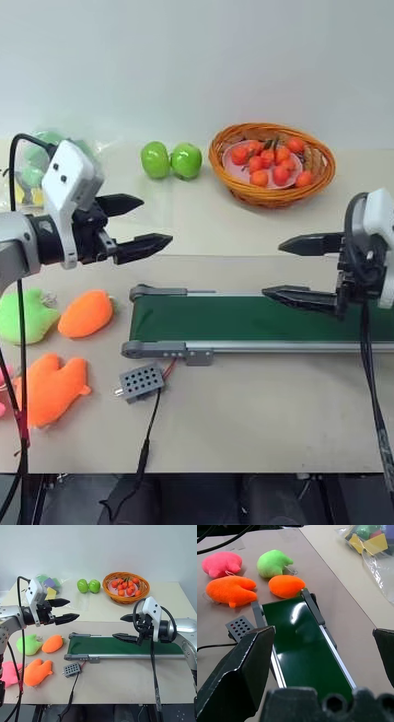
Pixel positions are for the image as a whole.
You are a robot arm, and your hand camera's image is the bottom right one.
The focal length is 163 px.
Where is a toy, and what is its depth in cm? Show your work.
Location: (221, 564)
Edges: (202, 569), (241, 559)
Apparent size = sqrt((241 - 202)**2 + (569 - 559)**2) = 40 px
Real size ~ 9.4 cm
Distance = focal length * real size / apparent size = 163 * 9.4 / 40 = 38.3 cm
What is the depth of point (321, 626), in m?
0.269
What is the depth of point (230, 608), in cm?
35.0
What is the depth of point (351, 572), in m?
0.466
